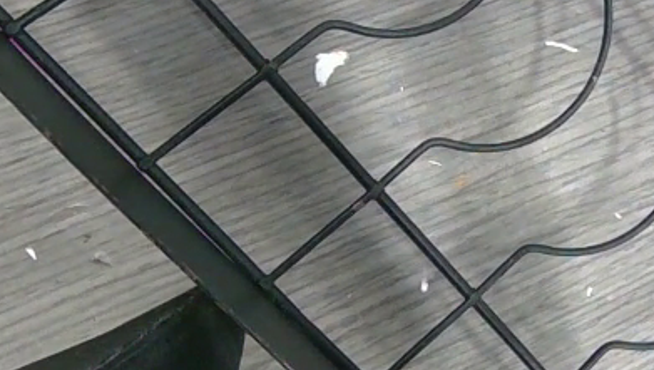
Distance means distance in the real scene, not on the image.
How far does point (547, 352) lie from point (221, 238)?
0.314 ft

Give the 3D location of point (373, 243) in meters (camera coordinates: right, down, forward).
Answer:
(0.013, 0.016, 0.192)

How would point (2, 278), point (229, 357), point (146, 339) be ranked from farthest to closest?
point (2, 278), point (229, 357), point (146, 339)

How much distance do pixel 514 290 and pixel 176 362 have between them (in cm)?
10.7

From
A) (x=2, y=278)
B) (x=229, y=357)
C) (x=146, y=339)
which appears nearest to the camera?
(x=146, y=339)

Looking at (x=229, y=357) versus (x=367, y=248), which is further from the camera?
(x=367, y=248)

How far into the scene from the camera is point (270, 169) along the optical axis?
0.189 m

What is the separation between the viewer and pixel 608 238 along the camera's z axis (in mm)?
200

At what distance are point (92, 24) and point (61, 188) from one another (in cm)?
3.9

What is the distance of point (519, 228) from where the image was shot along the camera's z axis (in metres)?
0.197

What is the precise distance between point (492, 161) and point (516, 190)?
11 millimetres

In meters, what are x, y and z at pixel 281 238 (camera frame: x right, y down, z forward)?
(-0.011, 0.014, 0.190)

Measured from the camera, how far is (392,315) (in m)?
0.193

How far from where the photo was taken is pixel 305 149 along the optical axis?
190mm

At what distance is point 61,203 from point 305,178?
0.057m

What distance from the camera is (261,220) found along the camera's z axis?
7.44 inches

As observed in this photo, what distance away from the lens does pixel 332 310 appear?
0.629 ft

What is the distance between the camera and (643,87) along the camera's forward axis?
7.87 inches

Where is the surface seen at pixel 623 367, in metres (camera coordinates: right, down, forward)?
(0.088, 0.055, 0.202)

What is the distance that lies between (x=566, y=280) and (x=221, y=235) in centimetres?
9.6

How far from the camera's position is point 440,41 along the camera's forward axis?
0.193m

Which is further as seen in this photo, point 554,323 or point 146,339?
point 554,323

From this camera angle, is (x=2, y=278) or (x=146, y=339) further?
(x=2, y=278)
